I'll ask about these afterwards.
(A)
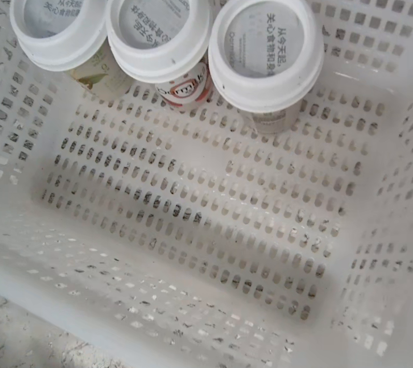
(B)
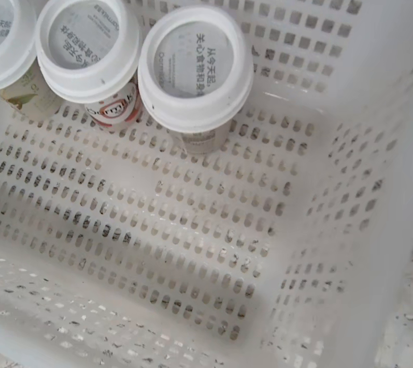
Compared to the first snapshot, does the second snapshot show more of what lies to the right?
Yes.

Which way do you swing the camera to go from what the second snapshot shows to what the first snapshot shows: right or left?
Left.

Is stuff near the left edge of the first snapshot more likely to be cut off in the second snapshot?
Yes.

